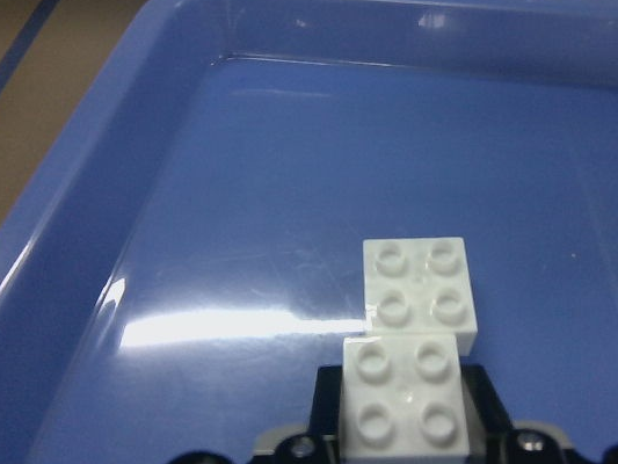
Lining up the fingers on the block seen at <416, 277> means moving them 1 centimeter to the right and 4 centimeters up.
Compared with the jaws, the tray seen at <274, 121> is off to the left.
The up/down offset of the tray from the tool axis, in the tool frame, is 9 centimeters up.
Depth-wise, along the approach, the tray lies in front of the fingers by 8 centimeters.
